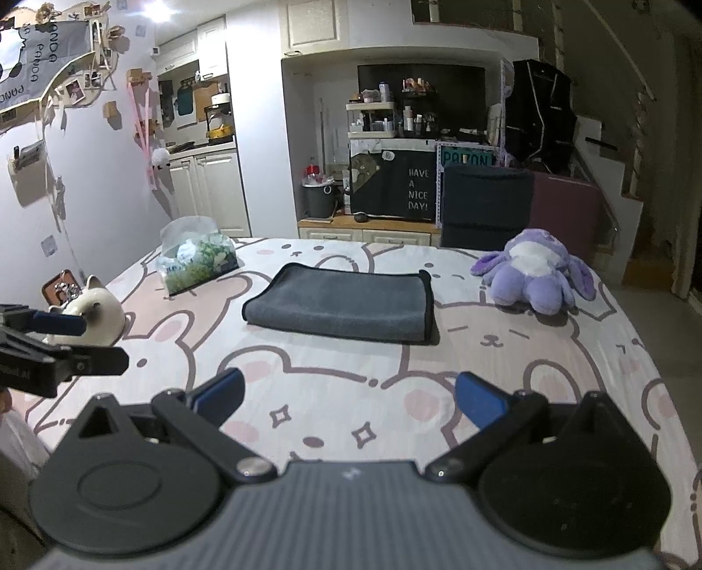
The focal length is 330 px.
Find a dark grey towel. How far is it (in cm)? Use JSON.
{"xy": [303, 299], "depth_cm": 54.6}
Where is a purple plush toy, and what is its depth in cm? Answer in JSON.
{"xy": [530, 272], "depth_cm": 48.7}
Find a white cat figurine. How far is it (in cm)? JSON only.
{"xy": [101, 309], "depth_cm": 45.5}
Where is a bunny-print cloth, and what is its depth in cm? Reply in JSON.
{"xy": [320, 398], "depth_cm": 38.5}
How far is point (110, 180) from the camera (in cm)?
88.6
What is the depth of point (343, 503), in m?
0.047
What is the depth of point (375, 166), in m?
2.106
